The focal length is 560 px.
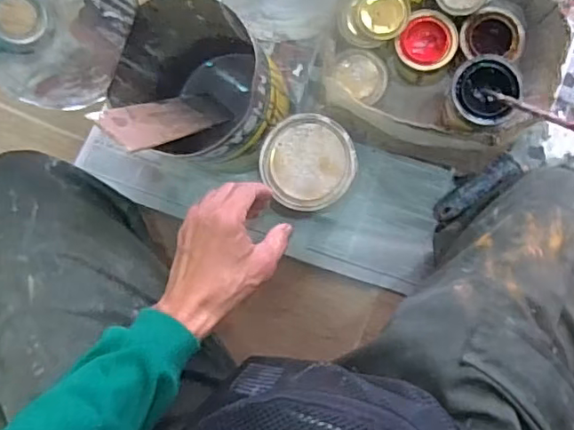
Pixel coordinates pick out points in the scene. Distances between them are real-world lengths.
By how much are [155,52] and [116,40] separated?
0.08 m

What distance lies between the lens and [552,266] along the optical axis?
1.665 feet

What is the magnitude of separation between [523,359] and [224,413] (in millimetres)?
245

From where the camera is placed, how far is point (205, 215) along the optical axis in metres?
0.45

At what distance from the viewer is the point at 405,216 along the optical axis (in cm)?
70.5

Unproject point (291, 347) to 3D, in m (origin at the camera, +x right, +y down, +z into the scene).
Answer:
(0.009, 0.165, 0.721)

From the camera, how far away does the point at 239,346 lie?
0.74 meters

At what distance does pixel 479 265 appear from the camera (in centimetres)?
53.8

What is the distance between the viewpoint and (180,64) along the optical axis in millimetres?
699

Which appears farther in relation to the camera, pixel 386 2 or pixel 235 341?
pixel 235 341

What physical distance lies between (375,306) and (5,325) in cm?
41.4

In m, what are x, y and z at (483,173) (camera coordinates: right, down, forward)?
(0.249, -0.053, 0.682)

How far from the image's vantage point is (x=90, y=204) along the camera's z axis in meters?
0.59

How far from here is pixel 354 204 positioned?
2.394 ft

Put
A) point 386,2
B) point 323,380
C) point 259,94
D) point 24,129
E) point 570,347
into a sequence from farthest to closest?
point 24,129, point 386,2, point 259,94, point 570,347, point 323,380

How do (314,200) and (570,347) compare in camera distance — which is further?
(314,200)

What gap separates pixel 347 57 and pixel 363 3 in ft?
0.22

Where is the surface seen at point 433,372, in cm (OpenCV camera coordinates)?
(12.2, 12.8, 46.1)

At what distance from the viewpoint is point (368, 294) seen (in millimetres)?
725

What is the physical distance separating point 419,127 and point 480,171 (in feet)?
0.46

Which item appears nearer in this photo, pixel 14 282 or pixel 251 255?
pixel 251 255

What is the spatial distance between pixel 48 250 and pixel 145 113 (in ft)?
0.56

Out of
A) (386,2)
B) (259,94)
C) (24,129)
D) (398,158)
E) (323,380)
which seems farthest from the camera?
(24,129)
